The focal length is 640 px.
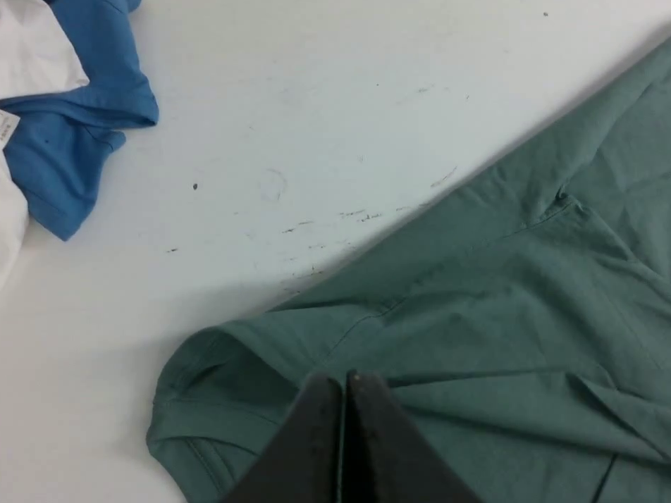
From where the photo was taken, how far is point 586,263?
45.6 cm

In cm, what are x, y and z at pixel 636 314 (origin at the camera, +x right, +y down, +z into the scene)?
(21.2, 4.5, 45.2)

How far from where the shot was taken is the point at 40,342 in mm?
407

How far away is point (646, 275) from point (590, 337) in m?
0.064

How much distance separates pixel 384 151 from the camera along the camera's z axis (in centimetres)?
46.1

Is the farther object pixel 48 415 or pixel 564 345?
pixel 564 345

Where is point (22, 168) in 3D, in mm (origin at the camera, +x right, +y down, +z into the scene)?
(-195, -52, 399)

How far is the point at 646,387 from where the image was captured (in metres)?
0.441

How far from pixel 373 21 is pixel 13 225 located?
29.1cm

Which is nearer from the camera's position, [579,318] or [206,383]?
[206,383]

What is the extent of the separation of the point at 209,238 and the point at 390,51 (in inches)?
7.68

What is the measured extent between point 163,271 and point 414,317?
0.566 feet

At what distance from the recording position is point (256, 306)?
427 mm

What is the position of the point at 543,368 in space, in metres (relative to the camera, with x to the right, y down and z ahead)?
(0.142, 0.080, 0.436)

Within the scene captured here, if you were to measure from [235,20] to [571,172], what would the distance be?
0.271 metres

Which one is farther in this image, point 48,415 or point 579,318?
point 579,318

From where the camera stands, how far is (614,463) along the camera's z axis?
427 millimetres

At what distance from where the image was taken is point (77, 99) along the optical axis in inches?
16.63

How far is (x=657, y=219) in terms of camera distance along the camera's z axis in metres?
0.470

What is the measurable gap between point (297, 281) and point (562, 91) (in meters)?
0.249

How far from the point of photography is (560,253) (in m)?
0.457
